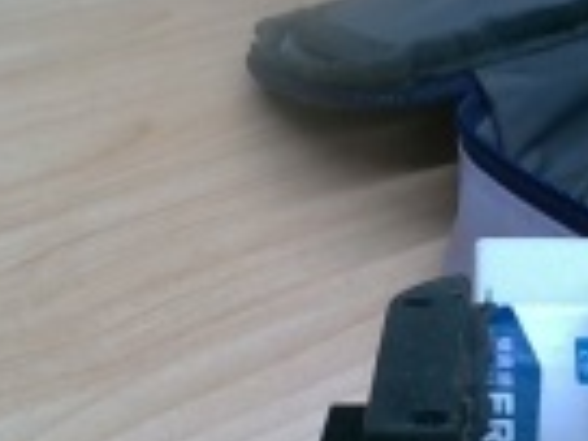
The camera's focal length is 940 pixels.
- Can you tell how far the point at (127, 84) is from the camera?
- 31.0cm
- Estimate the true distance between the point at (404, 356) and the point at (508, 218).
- 11.0cm
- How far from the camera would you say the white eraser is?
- 10.0cm
